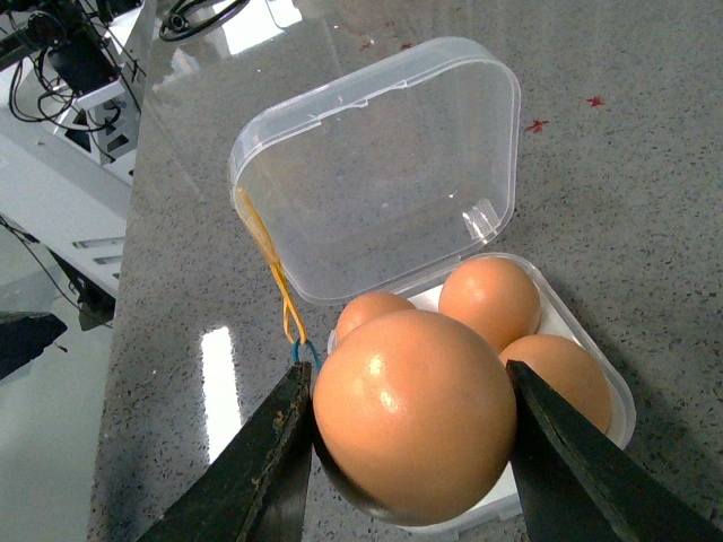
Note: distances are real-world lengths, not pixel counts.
**Could you work out the distance between the spot at pixel 281,132 and the spot at pixel 704,462?**
19.1cm

**depth of the spot at pixel 515,53**
39.6cm

**What is the depth value of the spot at pixel 704,462?**
16.6cm

**So how far is the spot at pixel 363,27 from the spot at pixel 515,53?**
22.7cm

**Now determine: the spot at pixel 281,132 or the spot at pixel 655,175, which is farther from the camera?**
the spot at pixel 655,175

